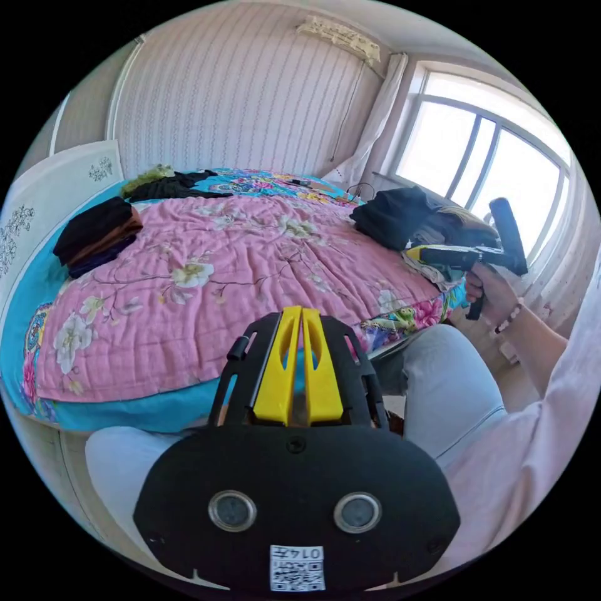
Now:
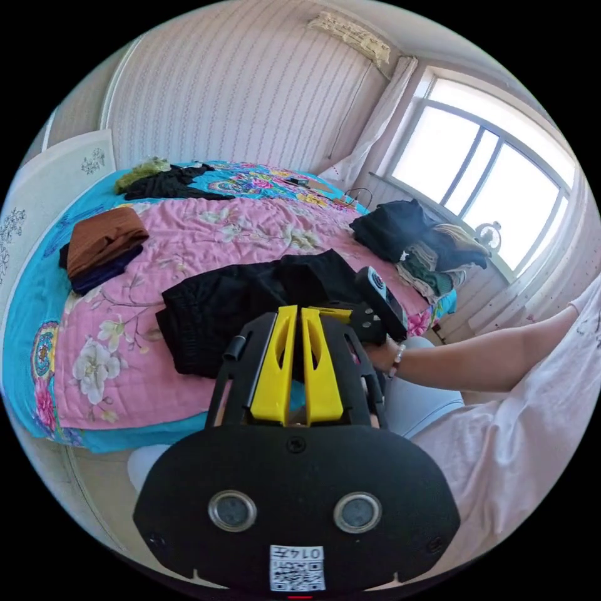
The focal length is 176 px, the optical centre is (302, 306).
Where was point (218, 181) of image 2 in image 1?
[219, 183]
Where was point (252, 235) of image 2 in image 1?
[245, 224]
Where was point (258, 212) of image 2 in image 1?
[255, 206]
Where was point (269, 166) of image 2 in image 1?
[272, 171]
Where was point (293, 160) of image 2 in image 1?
[296, 165]
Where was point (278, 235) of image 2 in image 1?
[273, 223]
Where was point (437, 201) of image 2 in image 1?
[443, 194]
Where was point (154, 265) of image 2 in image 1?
[144, 250]
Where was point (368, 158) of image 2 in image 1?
[370, 157]
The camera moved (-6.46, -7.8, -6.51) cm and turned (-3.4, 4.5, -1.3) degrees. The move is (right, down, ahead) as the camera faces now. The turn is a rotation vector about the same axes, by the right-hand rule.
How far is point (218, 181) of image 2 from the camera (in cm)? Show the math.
In image 1: (219, 183)
Lens distortion: too large to triangulate
Depth by eye: about 98.0 cm
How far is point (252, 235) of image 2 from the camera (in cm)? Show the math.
In image 1: (245, 224)
Lens distortion: too large to triangulate
Depth by eye: about 63.9 cm
